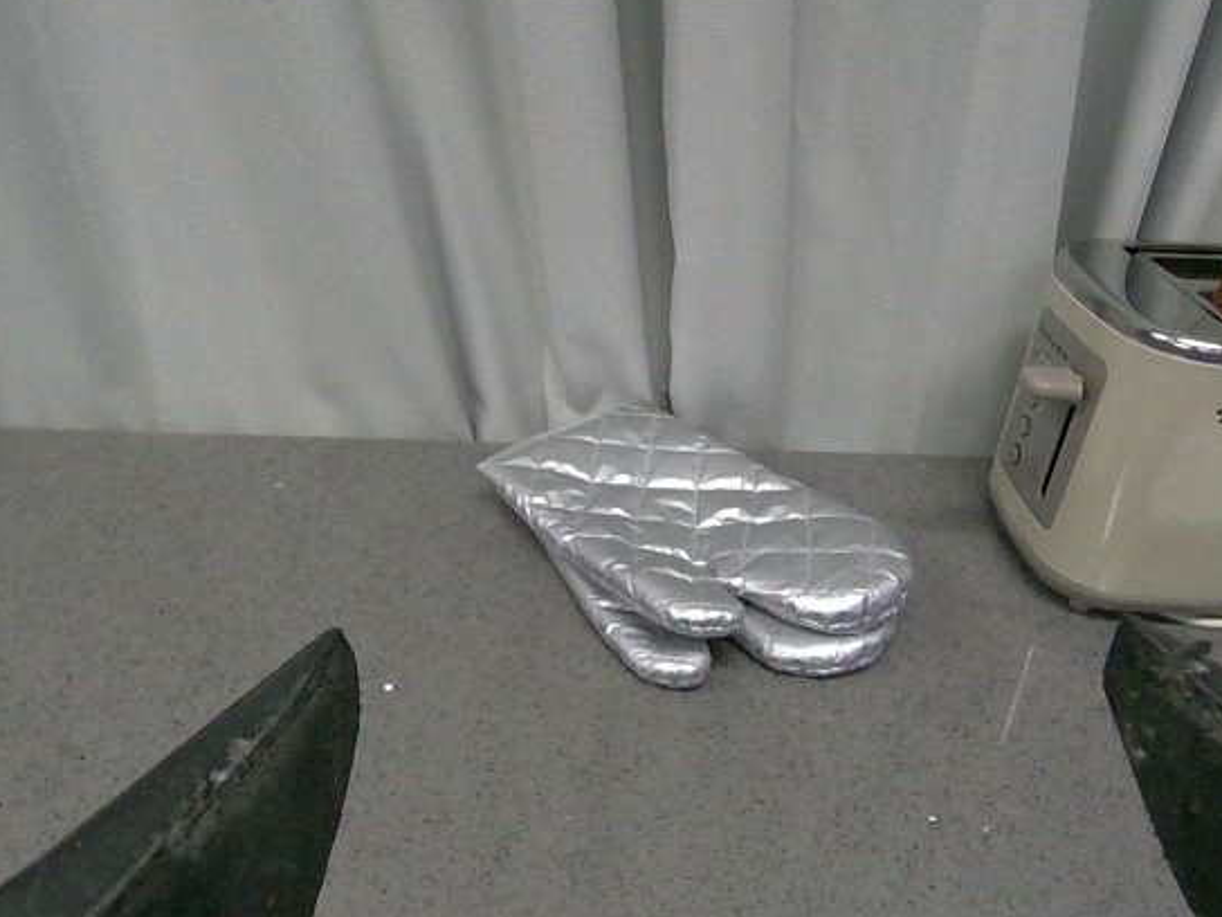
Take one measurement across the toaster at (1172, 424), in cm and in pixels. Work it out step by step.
Physical size ≈ 22.8 cm
Edge pixels: (1172, 246), (1172, 616)
Size in pixels = 616 - 246 = 370 px
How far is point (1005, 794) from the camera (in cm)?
42.7
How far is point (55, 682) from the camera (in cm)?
47.0
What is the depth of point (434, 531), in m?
0.596
